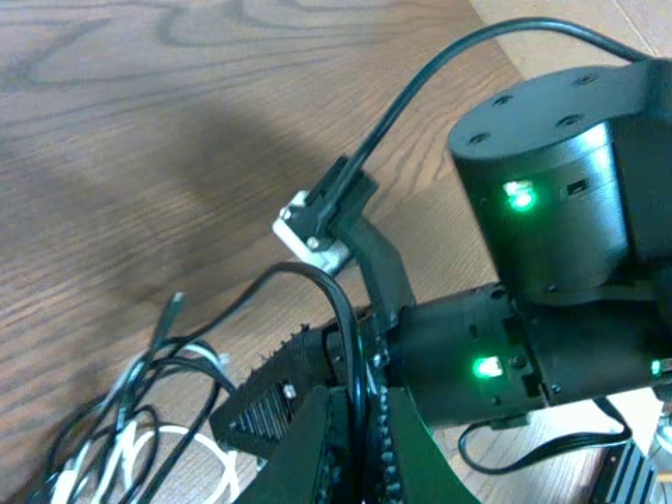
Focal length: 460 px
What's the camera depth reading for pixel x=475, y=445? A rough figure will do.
around 439 mm

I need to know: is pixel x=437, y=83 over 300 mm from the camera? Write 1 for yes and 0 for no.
1

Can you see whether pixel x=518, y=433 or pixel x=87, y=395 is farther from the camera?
pixel x=518, y=433

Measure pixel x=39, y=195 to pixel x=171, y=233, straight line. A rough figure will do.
around 92 mm

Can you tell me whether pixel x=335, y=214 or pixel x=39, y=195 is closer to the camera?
pixel x=335, y=214

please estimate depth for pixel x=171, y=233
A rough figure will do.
around 373 mm

